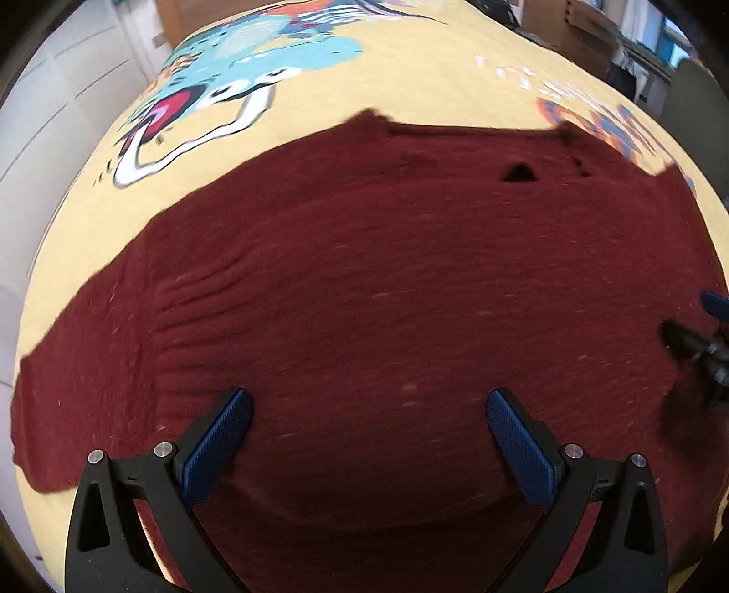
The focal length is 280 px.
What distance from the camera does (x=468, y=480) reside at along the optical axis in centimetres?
8.8

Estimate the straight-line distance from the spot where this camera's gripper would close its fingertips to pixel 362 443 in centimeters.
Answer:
3.7

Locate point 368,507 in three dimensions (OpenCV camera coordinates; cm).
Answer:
(0.0, 7.5, 8.7)

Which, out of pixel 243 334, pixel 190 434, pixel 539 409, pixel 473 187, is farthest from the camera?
pixel 473 187

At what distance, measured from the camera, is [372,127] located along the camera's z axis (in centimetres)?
15.2

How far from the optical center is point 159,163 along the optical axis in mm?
212

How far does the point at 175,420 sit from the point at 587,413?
190 millimetres

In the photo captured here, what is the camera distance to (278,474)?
0.304 feet

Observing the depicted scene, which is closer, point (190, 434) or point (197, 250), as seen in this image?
point (190, 434)

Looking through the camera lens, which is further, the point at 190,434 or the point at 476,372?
the point at 476,372

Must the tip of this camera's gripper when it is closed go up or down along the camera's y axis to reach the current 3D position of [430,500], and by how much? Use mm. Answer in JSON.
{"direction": "down", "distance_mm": 38}

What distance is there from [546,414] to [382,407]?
0.070 meters

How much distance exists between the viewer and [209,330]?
0.117 metres

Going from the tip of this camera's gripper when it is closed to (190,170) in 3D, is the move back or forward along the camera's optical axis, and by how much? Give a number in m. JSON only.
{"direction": "forward", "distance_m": 0.060}

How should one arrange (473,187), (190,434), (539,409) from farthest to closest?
(473,187)
(539,409)
(190,434)

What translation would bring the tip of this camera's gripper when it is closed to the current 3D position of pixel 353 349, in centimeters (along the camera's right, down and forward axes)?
(-0.5, -1.8, -1.9)

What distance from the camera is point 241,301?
4.78 inches

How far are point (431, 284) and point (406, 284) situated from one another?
0.036 ft

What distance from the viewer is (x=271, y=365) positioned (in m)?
0.110

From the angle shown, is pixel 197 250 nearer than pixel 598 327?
No

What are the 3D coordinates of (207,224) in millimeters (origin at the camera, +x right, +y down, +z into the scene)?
(-93, -49, 140)

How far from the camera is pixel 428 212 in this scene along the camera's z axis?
13.2 centimetres

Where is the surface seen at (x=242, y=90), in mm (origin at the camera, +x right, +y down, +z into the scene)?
(-166, -287, 260)

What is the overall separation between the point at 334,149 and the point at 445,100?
0.464 feet

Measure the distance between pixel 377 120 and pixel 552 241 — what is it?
0.130 meters

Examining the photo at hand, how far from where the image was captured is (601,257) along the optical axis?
117mm

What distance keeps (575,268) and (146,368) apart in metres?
0.230
